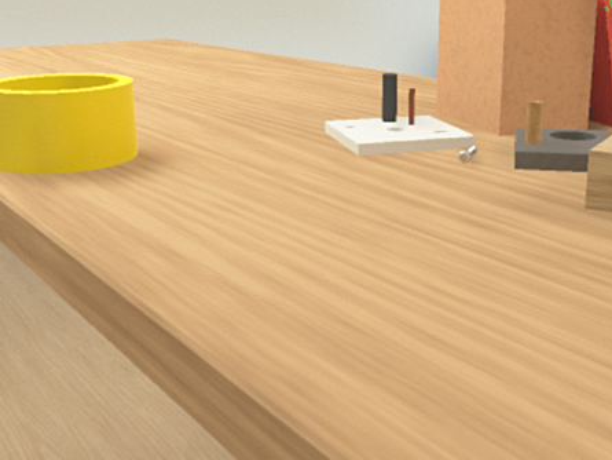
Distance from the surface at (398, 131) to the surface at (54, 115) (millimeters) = 224
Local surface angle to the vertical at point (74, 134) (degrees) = 0
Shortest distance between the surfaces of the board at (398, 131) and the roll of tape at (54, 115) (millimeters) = 136
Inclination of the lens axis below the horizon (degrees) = 18
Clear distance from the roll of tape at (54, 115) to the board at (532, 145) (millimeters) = 240
